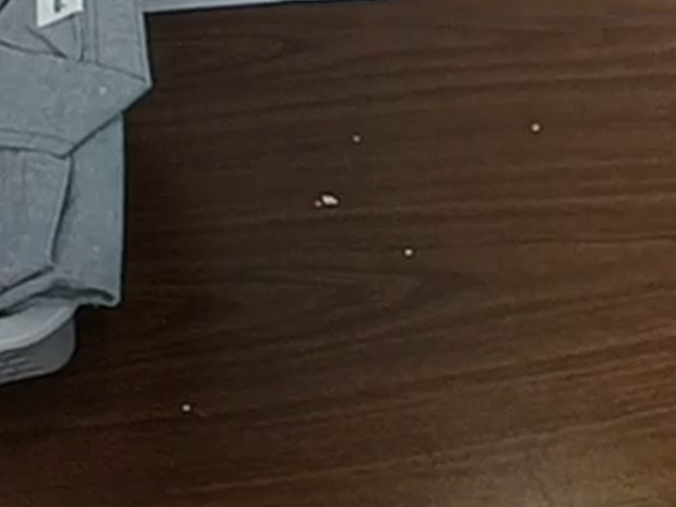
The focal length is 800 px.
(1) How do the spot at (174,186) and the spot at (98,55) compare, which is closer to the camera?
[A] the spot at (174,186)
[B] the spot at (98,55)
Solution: B
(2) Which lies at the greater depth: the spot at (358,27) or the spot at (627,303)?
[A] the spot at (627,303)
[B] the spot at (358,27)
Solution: B
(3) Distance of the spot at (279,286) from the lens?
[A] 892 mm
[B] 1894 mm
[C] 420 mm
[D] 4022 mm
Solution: C
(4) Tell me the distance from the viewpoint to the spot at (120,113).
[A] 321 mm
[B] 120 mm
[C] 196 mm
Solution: A
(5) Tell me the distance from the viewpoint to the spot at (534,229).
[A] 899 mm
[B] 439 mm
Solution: B
